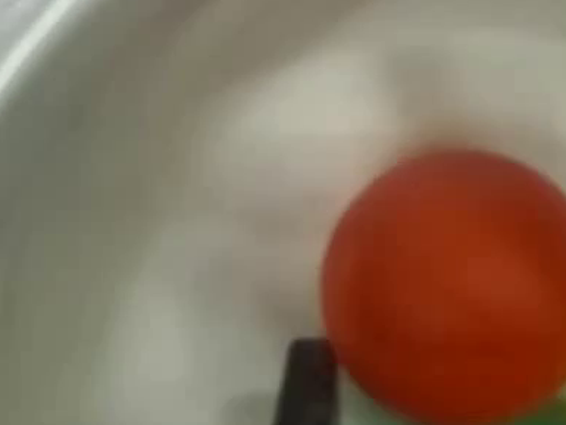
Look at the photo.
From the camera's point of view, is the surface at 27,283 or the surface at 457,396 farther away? The surface at 457,396
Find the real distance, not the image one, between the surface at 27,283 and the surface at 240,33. Around 0.039 metres
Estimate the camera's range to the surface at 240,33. Around 0.126 metres
